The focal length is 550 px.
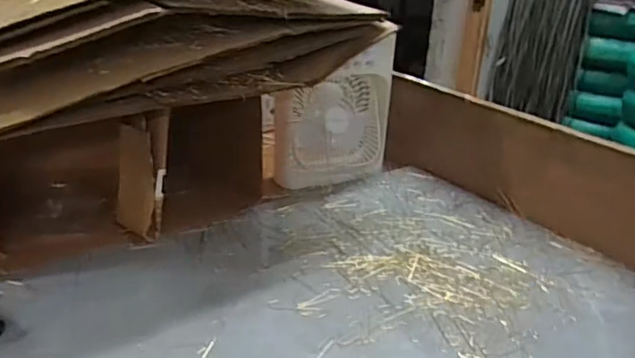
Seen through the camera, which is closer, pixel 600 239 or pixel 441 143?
pixel 600 239

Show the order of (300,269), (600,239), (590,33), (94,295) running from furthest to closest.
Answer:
(590,33) → (600,239) → (300,269) → (94,295)

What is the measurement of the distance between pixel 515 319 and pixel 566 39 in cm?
131.8

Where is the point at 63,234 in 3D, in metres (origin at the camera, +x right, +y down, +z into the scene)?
(-0.318, 0.070, 0.689)

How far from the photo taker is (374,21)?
2.428 ft

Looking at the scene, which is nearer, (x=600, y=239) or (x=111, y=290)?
(x=111, y=290)

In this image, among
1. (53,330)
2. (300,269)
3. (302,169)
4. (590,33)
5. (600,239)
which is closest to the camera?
(53,330)

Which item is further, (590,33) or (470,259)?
(590,33)

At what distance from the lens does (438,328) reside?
1.870 ft

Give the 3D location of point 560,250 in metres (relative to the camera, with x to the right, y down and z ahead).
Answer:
(0.324, 0.095, 0.737)

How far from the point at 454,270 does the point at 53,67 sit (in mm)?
500

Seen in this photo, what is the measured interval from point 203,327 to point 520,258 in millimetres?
416

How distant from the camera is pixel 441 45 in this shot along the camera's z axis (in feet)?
6.168

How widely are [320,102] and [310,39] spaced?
0.243 meters

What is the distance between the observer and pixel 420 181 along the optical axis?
36.66 inches

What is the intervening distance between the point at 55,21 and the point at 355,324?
39.9cm

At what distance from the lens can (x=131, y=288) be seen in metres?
0.605

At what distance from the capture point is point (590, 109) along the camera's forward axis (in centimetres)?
162.5

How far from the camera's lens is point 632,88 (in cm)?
144.1

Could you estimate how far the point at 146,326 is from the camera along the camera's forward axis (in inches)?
21.65

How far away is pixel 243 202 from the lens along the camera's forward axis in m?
0.786

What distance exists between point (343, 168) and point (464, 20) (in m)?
1.032

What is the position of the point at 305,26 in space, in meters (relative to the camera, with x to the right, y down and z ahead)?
(-0.014, -0.178, 0.643)
